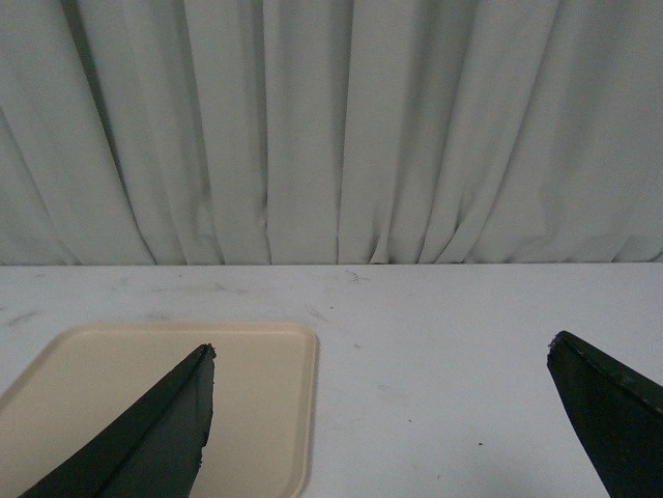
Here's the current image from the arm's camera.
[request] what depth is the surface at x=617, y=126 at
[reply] 48.8 cm
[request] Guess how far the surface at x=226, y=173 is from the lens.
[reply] 52.5 cm
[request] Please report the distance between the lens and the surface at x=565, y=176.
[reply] 53.2 cm
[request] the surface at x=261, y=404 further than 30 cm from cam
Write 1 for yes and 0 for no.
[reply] 1
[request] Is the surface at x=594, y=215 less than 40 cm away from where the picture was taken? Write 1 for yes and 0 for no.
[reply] 0
